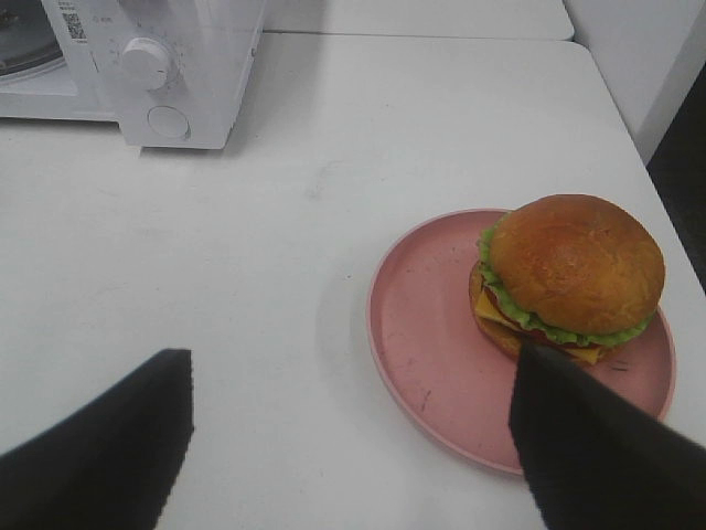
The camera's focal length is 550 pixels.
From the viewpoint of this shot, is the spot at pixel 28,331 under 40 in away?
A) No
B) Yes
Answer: B
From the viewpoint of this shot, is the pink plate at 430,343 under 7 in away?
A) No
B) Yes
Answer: A
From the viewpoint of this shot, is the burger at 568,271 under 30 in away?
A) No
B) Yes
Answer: B
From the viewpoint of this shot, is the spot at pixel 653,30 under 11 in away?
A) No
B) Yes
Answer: A
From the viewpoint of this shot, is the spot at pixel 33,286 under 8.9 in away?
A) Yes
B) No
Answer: B
